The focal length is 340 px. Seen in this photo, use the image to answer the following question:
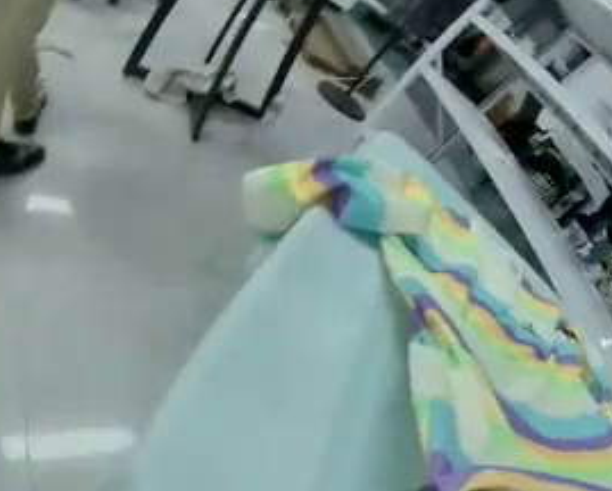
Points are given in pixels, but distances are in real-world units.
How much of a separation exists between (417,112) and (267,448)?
8.949 feet

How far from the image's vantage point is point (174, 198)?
3.818 feet

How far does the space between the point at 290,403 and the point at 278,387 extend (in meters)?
0.011

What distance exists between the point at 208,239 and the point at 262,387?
98.9 centimetres

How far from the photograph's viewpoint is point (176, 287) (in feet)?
3.154

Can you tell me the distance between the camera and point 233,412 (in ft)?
0.529

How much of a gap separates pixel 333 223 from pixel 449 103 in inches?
60.15

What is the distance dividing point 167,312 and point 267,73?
69.44 inches

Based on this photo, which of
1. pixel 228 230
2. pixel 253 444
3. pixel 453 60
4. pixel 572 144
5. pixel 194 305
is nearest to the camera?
pixel 253 444

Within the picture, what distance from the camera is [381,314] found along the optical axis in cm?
23.5

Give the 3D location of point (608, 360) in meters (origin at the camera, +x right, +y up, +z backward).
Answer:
(0.928, -0.333, -0.741)

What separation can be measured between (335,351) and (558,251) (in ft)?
4.178

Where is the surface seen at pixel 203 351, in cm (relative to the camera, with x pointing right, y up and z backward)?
(-5.6, -5.3, -18.5)

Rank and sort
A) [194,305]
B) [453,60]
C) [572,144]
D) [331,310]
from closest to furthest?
1. [331,310]
2. [194,305]
3. [572,144]
4. [453,60]

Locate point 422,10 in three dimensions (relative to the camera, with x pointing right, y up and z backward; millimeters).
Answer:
(630, 1605, -2083)

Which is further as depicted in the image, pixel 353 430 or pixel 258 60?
pixel 258 60

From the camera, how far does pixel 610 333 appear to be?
3.115ft

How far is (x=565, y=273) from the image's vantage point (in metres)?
0.951

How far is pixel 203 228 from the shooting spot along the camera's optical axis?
45.06 inches

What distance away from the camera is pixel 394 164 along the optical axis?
500 millimetres

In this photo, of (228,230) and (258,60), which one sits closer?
(228,230)

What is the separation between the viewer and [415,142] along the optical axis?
2.439m

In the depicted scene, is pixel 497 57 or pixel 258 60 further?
pixel 497 57
